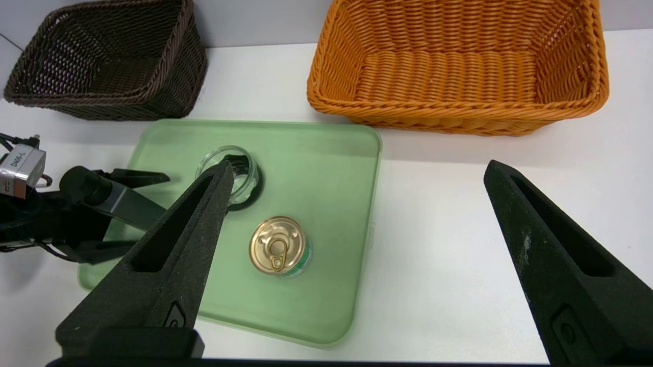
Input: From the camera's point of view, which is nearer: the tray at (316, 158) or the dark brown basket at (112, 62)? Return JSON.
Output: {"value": "tray"}
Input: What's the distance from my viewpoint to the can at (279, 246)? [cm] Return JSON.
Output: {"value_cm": 36.2}
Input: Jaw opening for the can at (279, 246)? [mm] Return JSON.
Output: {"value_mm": 68}
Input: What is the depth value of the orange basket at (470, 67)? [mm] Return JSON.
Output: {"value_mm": 440}
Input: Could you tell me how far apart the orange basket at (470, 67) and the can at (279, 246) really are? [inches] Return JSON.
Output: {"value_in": 13.4}
